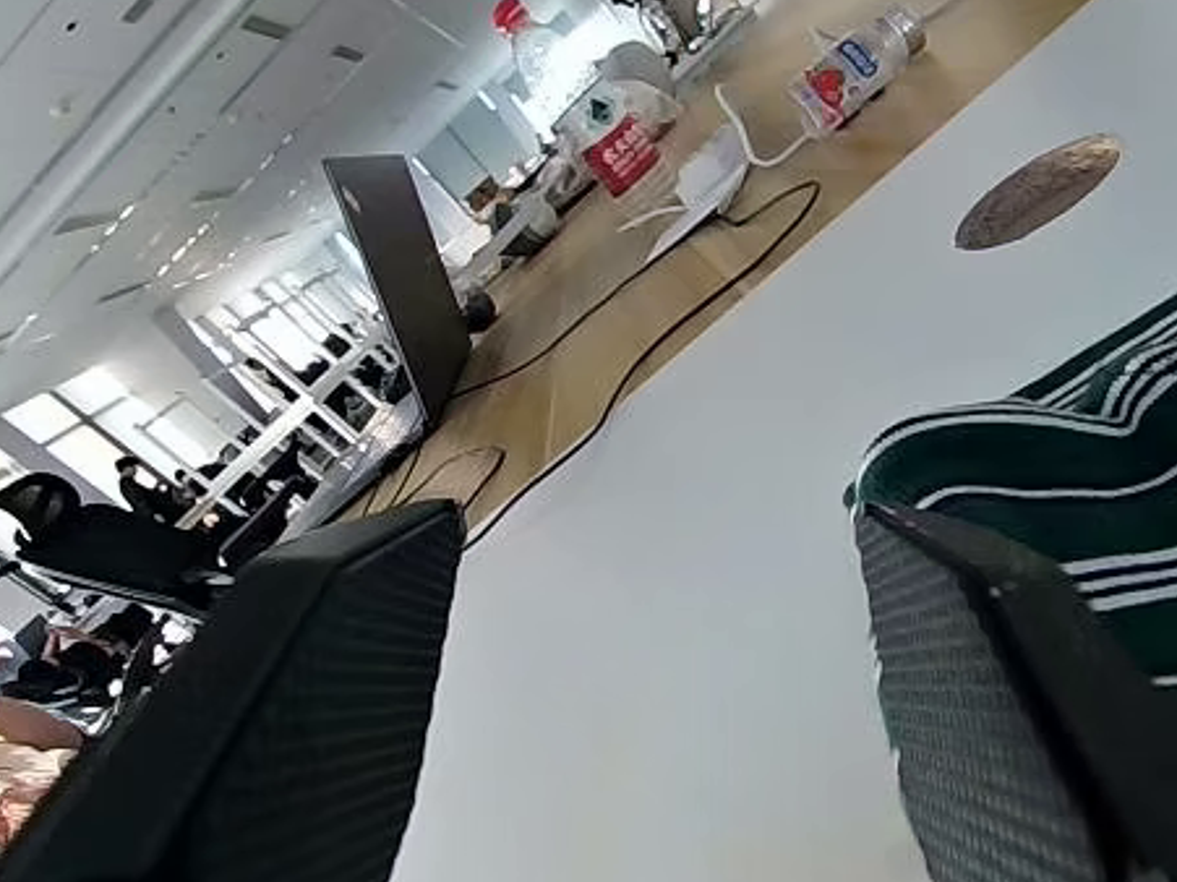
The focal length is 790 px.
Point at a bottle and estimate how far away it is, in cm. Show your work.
Position in the image: (852, 74)
Edge pixels: (835, 43), (878, 92)
Apparent size = √((878 − 835)² + (92 − 43)²) = 65 px
Actual size ≈ 4.2 cm
Depth = focal length × actual size ÷ apparent size = 790 × 4.2 ÷ 65 = 51.0 cm
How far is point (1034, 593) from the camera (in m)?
0.07
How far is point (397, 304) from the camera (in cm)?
72.9
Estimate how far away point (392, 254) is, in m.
0.74
